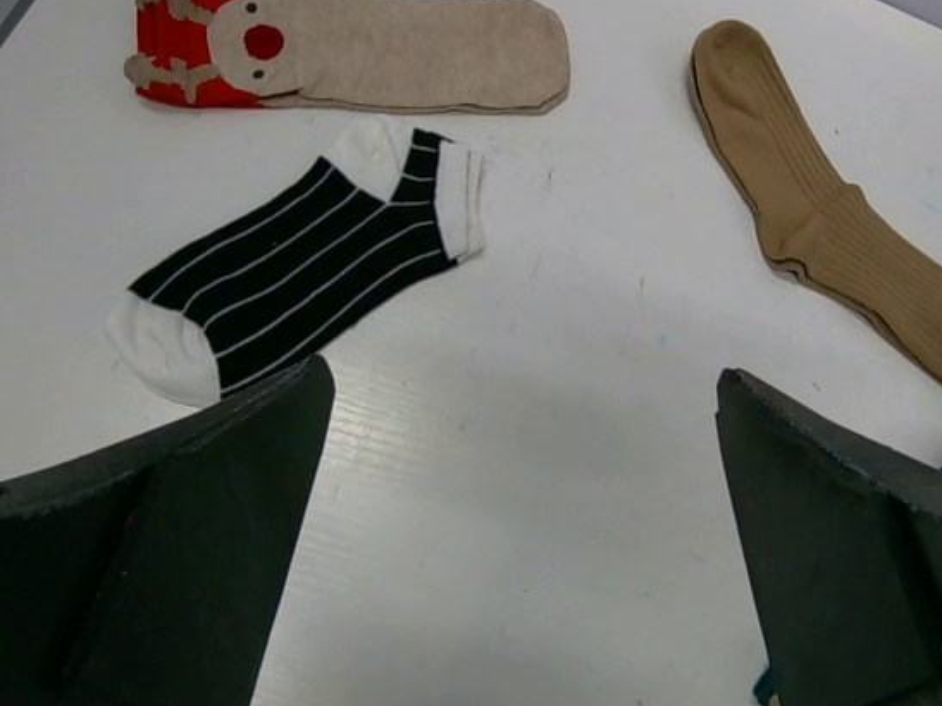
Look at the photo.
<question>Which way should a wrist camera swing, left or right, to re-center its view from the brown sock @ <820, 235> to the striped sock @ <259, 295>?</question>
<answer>left</answer>
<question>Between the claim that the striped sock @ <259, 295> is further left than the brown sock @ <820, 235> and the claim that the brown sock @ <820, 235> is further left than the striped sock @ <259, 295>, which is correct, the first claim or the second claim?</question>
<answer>the first claim</answer>
